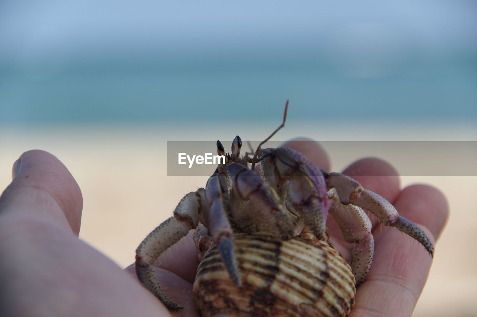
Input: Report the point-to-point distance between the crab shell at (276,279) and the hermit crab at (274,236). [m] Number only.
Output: 0.013
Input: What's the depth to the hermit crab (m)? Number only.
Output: 0.176
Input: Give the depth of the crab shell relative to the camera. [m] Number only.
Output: 0.168
